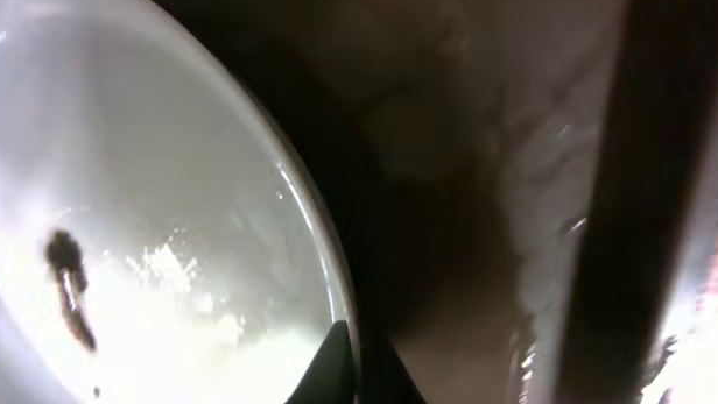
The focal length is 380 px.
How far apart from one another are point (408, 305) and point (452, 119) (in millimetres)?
47

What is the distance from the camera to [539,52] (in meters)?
0.074

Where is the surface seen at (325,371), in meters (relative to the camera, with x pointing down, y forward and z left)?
(0.030, 0.067, 0.006)

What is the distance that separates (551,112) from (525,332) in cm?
5.1

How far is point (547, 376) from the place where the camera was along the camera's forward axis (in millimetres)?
90

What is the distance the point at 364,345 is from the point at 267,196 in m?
0.042

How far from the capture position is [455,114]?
81mm

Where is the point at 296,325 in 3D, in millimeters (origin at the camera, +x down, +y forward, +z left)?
(33, 102, 17)

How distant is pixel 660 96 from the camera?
68 millimetres

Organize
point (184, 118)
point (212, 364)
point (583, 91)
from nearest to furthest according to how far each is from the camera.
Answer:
point (583, 91) < point (184, 118) < point (212, 364)

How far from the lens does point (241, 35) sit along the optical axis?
0.086m

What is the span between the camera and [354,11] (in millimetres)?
82

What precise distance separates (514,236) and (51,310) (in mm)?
165

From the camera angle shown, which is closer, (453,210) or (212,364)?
(453,210)

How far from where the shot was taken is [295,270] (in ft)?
0.316

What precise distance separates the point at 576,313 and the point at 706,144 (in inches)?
1.61

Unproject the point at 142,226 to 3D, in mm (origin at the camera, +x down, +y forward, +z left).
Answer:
(7, 111, 64)

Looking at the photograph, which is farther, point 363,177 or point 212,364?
point 212,364

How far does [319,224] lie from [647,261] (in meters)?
0.069

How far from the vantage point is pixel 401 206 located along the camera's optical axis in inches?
3.51

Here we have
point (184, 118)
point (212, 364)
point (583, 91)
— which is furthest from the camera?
point (212, 364)

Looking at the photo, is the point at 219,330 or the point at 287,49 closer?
the point at 287,49

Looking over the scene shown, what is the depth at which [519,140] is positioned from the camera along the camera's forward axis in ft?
0.258
